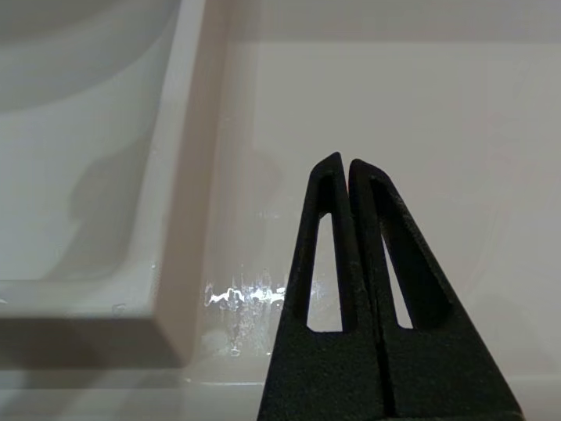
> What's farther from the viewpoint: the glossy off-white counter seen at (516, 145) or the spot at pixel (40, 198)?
the spot at pixel (40, 198)
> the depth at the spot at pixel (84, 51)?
41.9 centimeters
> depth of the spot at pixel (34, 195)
34.6 centimeters
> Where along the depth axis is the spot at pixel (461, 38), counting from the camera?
34.9 centimeters
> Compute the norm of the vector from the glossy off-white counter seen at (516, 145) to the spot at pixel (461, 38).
10.1 centimeters
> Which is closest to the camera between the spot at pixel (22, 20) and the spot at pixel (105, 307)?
the spot at pixel (105, 307)
